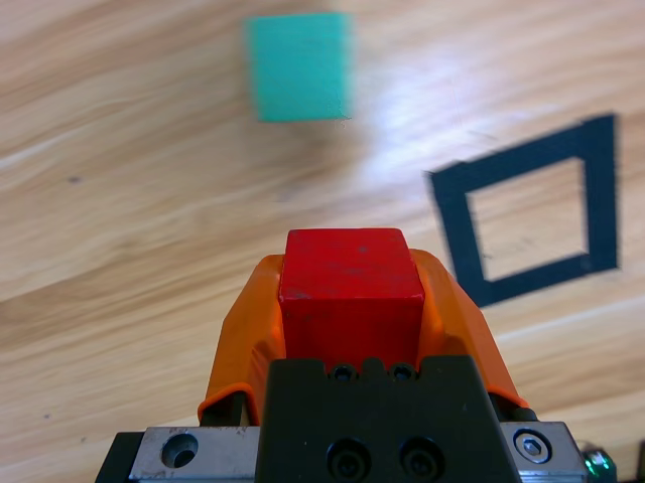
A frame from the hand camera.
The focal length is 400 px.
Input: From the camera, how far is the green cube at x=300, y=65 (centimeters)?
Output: ~16.0 centimeters
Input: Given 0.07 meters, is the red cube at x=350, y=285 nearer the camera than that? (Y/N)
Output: N
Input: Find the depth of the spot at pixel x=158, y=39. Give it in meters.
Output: ~0.192 meters
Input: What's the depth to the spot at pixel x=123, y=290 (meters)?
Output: ~0.257 meters
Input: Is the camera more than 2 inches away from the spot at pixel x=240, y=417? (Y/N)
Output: Y
